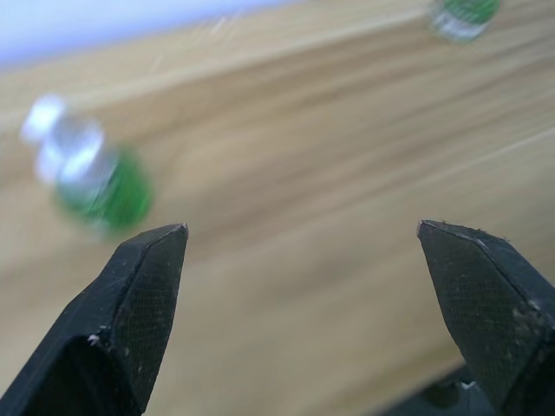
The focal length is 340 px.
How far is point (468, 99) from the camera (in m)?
0.249
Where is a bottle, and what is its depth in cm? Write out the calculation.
Position in the image: (99, 181)
Edges: (57, 196), (104, 143)
Span in pixels = sqrt((104 - 57)**2 + (196 - 143)**2) = 71 px
True span ~ 3.2 cm
Depth = focal length * true span / span in pixels = 340 * 3.2 / 71 = 15.3 cm
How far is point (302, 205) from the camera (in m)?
0.204
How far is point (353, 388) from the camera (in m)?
0.163
